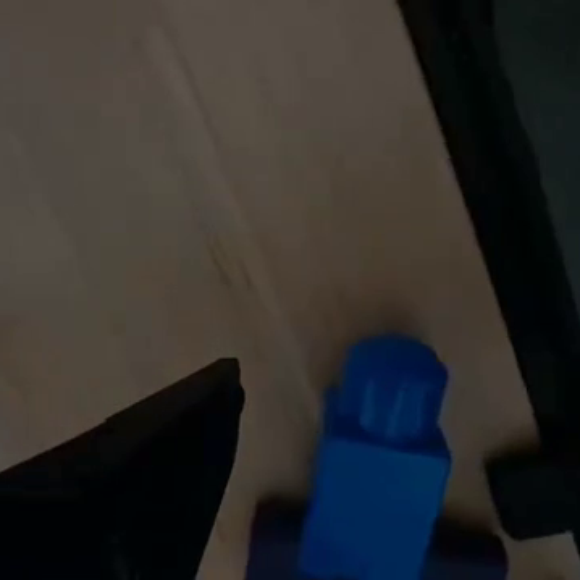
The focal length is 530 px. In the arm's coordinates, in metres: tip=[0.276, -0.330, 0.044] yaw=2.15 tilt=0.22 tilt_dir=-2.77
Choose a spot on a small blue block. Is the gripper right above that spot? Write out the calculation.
Small blue block: pixel (385, 461)
Spot straight below the gripper: (399, 359)
Offset right in the image ≈ -0.005 m
Offset up in the image ≈ -0.023 m
Image right, in the arm's axes = (cos(yaw), sin(yaw)) = (cos(2.15), sin(2.15)) = (-0.547, 0.837)
Image up, in the arm's axes = (-sin(yaw), cos(yaw)) = (-0.837, -0.547)
Move = offset right × image right + offset up × image up = -0.005 × (-0.547, 0.837) + (-0.023) × (-0.837, -0.547) = (0.022, 0.008) m
Goal = tip + move = (0.276, -0.330) + (0.022, 0.008) = (0.298, -0.322) m
Distance to move = √(0.022² + 0.008²) = 0.023 m
Lined up (within 0.02 m)? 0.023 ≥ 0.02, so no
